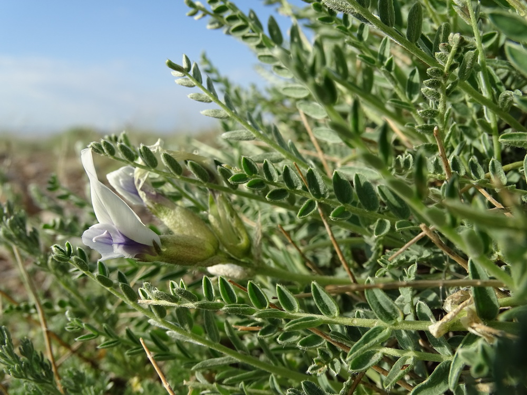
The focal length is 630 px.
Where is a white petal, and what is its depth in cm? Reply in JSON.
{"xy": [115, 207], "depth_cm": 11.6}
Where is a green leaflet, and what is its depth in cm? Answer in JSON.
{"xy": [483, 294], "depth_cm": 9.1}
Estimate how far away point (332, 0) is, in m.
0.10
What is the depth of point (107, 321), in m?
0.16
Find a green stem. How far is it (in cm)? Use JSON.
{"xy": [207, 342], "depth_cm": 11.9}
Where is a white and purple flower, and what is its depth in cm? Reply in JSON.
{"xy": [114, 221], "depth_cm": 11.7}
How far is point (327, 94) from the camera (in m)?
0.08
